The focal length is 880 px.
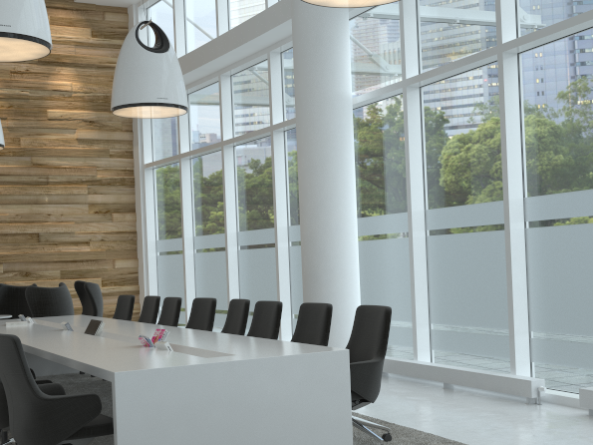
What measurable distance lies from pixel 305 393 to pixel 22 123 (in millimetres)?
11764

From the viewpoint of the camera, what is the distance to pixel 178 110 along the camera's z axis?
33.4 ft

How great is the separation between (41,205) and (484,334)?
9.68 meters

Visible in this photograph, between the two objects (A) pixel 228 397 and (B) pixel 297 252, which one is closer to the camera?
(A) pixel 228 397

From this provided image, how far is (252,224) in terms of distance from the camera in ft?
43.3

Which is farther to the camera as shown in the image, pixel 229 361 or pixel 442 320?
pixel 442 320

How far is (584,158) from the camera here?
737 centimetres

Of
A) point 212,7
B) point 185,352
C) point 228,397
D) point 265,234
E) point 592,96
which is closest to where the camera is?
point 228,397

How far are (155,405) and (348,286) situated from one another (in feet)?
16.9

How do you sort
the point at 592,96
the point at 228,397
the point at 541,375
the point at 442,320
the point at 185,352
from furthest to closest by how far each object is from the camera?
1. the point at 442,320
2. the point at 541,375
3. the point at 592,96
4. the point at 185,352
5. the point at 228,397

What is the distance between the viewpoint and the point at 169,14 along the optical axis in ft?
51.4

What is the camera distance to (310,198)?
9917 millimetres

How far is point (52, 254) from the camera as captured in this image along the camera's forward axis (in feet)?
51.7

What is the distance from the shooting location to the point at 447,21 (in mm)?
9090

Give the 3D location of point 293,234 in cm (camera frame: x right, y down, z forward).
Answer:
(-4, 17, 1215)

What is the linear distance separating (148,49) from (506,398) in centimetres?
542

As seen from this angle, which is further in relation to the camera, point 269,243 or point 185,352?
point 269,243

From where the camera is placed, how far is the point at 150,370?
4901mm

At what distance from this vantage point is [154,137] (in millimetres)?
16270

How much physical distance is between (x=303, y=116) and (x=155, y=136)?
680 cm

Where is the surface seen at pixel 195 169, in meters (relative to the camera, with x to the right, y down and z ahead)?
(-1.69, -0.89, 14.89)

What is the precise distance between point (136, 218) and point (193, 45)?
11.5 feet

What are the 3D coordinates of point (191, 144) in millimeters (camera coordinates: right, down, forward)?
(-1764, -1314, 15004)
